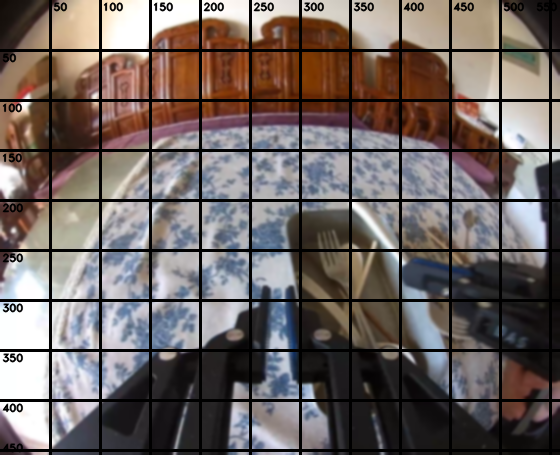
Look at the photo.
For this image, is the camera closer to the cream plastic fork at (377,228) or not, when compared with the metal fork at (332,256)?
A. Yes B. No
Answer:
A
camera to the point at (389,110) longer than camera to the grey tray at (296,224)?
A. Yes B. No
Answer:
A
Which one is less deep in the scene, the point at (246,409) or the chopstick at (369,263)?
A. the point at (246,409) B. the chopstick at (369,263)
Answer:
A
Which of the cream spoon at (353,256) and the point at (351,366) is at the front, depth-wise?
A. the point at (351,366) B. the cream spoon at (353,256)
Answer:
A
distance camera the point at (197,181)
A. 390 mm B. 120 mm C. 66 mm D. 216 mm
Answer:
A
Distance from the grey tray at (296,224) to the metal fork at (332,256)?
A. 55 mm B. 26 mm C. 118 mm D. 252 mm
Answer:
A
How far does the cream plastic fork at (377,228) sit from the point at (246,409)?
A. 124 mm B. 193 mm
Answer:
B
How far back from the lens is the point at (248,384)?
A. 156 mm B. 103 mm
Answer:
A
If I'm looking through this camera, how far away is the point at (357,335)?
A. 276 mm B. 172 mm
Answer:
B
